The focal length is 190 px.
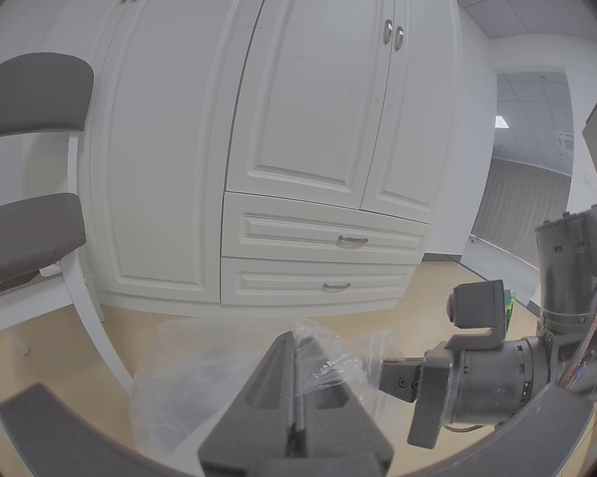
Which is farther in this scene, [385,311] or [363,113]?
[385,311]

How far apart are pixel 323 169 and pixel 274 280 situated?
36.4cm

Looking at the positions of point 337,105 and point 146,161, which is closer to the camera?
point 146,161

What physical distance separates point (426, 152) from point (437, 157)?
0.225 feet

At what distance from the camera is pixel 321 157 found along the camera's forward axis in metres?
0.479

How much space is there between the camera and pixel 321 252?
585 millimetres

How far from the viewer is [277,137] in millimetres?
431

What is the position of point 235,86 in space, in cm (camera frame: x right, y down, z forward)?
(-14.9, -36.3, 35.5)

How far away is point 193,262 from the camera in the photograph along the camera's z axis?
1.623ft

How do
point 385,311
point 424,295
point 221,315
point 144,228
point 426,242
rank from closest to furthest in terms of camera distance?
1. point 144,228
2. point 221,315
3. point 426,242
4. point 385,311
5. point 424,295

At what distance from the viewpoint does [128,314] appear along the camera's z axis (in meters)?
0.480

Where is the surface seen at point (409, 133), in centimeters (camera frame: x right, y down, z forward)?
(36.5, -34.7, 51.2)

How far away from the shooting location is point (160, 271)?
1.564ft

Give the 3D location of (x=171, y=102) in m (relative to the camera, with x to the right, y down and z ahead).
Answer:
(-0.300, -0.325, 0.327)

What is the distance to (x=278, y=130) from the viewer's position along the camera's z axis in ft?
1.394

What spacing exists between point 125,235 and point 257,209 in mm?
394

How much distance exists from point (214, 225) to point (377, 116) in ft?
1.840

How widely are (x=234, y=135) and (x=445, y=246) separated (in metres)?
2.104

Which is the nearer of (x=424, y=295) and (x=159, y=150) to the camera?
(x=159, y=150)

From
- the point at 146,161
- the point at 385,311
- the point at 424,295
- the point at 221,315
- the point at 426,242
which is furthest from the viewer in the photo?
the point at 424,295

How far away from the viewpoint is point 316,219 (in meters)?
0.535

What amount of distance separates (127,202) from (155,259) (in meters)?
0.179

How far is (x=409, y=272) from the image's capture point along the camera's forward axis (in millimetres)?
755
